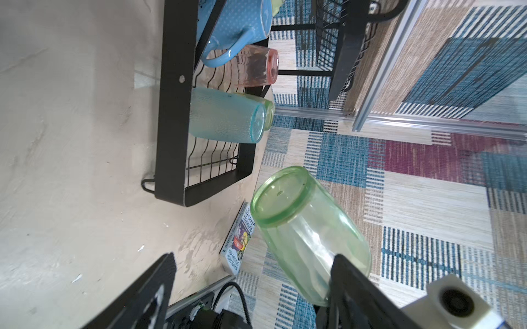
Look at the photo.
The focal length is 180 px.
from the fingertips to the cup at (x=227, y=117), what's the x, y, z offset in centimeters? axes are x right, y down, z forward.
[-3.9, -10.8, 17.1]
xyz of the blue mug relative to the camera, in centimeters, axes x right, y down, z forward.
[-1.6, -16.6, 24.8]
